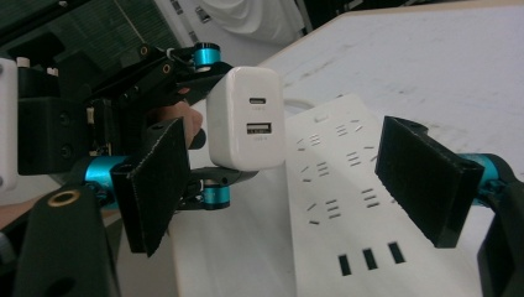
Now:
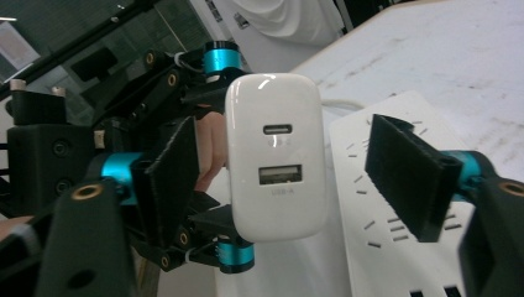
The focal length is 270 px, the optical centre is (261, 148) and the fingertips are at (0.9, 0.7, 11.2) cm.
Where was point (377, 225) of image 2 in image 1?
[317, 207]
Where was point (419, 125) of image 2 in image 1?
[356, 123]
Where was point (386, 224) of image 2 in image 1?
[324, 205]
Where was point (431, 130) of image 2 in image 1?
[365, 128]
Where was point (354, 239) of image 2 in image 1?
[298, 218]
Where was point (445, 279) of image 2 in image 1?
[364, 244]
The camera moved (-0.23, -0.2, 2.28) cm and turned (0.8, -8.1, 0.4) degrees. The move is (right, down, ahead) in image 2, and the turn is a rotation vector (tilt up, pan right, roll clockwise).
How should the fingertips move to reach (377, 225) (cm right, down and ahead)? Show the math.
Same point in image 1: (317, 207)
Lens distortion: small
Without the rotation = (317, 207) rotated by (-0.8, 8.1, -0.4) degrees = (359, 213)
Shift in x = 359 - 377 = -18 px
Pixels from centre = 359 - 261 = 98 px
Depth = (focal length * move right - pixels from centre * move ahead) / shift = (270 * (-0.23) - 98 * 2.28) / (-18) = (-62.1 - 223.44) / (-18) = -285.54 / (-18) = 15.9 cm
Right of the camera = (x - centre x) * depth / focal length = (377 - 261) * 15.9 / 270 = 6.8 cm
Down from the camera = (y - centre y) * depth / focal length = (225 - 148) * 15.9 / 270 = 4.5 cm
From the fingertips = (right, down, depth) - fingertips = (6.8, 4.5, 15.9) - (0.9, 0.7, 11.2) = (5.9, 3.8, 4.7) cm
Would closing now pinch that exact spot? no
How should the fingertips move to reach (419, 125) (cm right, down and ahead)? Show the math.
Same point in image 1: (356, 123)
Lens distortion: small
Without the rotation = (356, 123) rotated by (-0.8, 8.1, -0.4) degrees = (401, 125)
Shift in x = 401 - 419 = -18 px
Pixels from centre = 401 - 261 = 140 px
Depth = (focal length * move right - pixels from centre * move ahead) / shift = (270 * (-0.23) - 140 * 2.28) / (-18) = (-62.1 - 319.2) / (-18) = -381.3 / (-18) = 21.2 cm
Right of the camera = (x - centre x) * depth / focal length = (419 - 261) * 21.2 / 270 = 12.4 cm
Down from the camera = (y - centre y) * depth / focal length = (125 - 148) * 21.2 / 270 = -1.8 cm
From the fingertips = (right, down, depth) - fingertips = (12.4, -1.8, 21.2) - (0.9, 0.7, 11.2) = (11.5, -2.5, 10.0) cm
Would closing now pinch that exact spot? no
